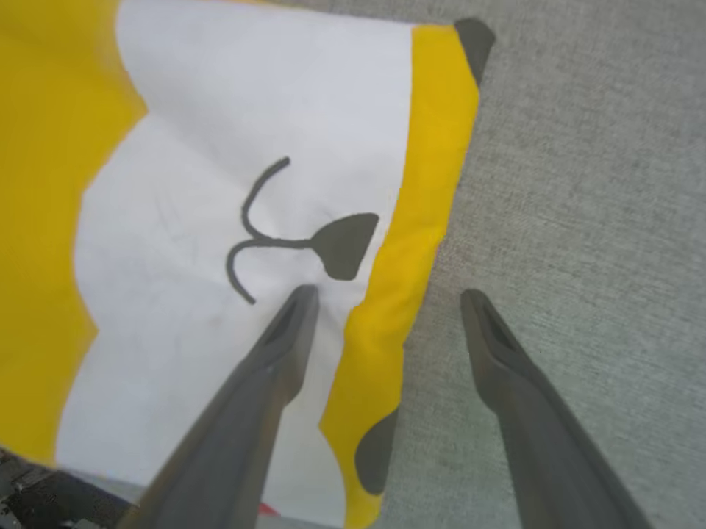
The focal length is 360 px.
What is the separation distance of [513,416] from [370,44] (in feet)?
0.326

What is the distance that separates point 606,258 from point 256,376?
96 mm

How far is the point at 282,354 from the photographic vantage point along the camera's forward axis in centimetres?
8.1

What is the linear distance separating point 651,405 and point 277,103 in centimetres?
13.7

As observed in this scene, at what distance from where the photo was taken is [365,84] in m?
0.098

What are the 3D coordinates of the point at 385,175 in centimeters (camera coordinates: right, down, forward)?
(0.9, -2.5, 9.9)

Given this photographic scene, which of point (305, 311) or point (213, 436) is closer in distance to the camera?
point (213, 436)

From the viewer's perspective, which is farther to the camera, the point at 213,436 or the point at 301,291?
the point at 301,291

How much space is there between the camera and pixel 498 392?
0.078m

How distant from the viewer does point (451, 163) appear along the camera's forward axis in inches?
3.89

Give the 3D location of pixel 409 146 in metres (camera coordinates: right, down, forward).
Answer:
(0.016, -0.032, 0.098)

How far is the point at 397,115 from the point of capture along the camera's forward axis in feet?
0.321

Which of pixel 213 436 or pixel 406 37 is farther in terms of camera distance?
pixel 406 37

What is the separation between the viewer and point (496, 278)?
102 millimetres

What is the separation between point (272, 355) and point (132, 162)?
7.4 cm

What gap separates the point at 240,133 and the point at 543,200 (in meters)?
0.088

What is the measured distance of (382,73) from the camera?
0.320ft

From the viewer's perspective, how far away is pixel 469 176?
102 millimetres

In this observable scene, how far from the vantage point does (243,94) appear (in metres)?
0.102

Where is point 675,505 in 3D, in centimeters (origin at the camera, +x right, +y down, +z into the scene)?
(9.6, 7.2, 9.8)

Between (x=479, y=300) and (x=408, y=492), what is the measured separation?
0.226 ft
